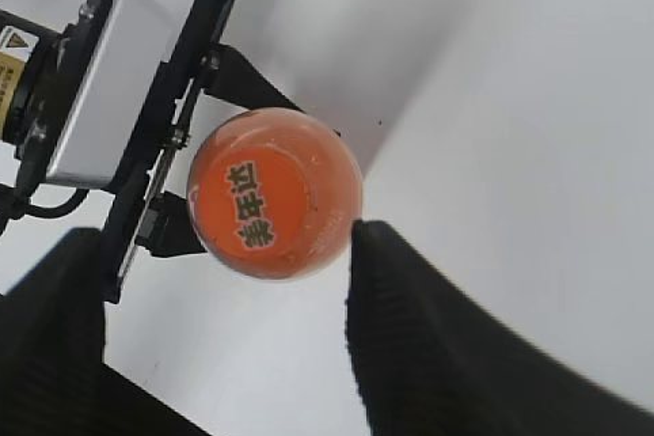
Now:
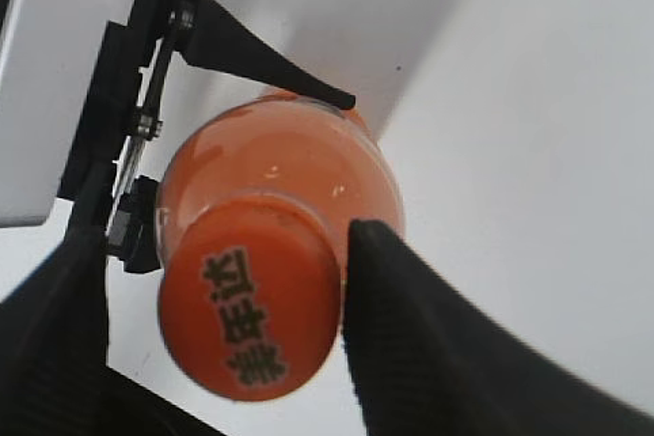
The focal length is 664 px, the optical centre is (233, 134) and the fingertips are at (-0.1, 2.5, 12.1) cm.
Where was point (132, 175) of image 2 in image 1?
[161, 183]
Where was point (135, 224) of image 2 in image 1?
[161, 219]
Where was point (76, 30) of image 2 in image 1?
[142, 56]
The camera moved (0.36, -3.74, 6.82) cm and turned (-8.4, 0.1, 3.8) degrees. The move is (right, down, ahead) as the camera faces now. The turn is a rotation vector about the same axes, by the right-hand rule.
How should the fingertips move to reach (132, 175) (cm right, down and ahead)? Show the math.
Match in image 1: (161, 183)
Lens distortion: small
Corrected for the turn = (161, 183) rotated by (8.4, -0.1, -3.8) degrees = (160, 90)
Parallax in y = 90 - 175 = -85 px
Pixels from centre = 90 - 134 = -44 px
Depth = (focal length · move down - pixels from centre · move ahead) / parallax = (664 · (-3.74) - (-44) · 6.82) / (-85) = (-2483.36 - (-300.08)) / (-85) = -2183.28 / (-85) = 25.7 cm
Right of the camera = (x - centre x) · depth / focal length = (132 - 233) · 25.7 / 664 = -3.9 cm
Down from the camera = (y - centre y) · depth / focal length = (175 - 134) · 25.7 / 664 = 1.6 cm
Offset = (right, down, depth) - fingertips = (-3.9, 1.6, 25.7) - (-0.1, 2.5, 12.1) = (-3.8, -0.9, 13.6) cm
Would the fingertips close on that exact spot? no
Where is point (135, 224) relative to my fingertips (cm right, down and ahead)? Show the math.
Match in image 1: (161, 219)
Lens distortion: small
Corrected for the turn = (161, 219) rotated by (8.4, -0.1, -3.8) degrees = (163, 126)
Parallax in y = 126 - 224 = -98 px
Pixels from centre = 126 - 134 = -8 px
Depth = (focal length · move down - pixels from centre · move ahead) / parallax = (664 · (-3.74) - (-8) · 6.82) / (-98) = (-2483.36 - (-54.56)) / (-98) = -2428.8 / (-98) = 24.8 cm
Right of the camera = (x - centre x) · depth / focal length = (135 - 233) · 24.8 / 664 = -3.7 cm
Down from the camera = (y - centre y) · depth / focal length = (224 - 134) · 24.8 / 664 = 3.4 cm
Offset = (right, down, depth) - fingertips = (-3.7, 3.4, 24.8) - (-0.1, 2.5, 12.1) = (-3.6, 0.9, 12.7) cm
Would the fingertips close on that exact spot? no
